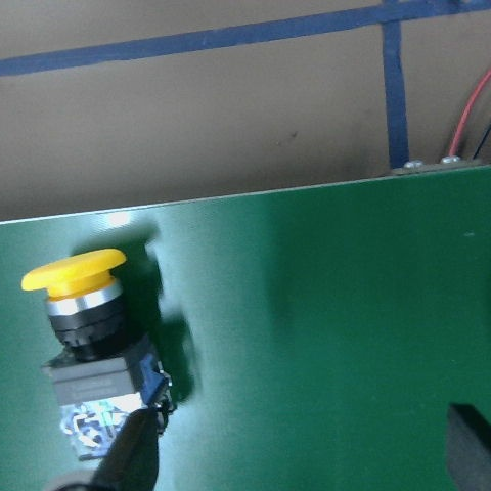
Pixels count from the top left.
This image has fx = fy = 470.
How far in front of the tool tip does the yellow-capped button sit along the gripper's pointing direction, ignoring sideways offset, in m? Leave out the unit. 0.026
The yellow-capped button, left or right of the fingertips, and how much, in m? 0.083 to the left
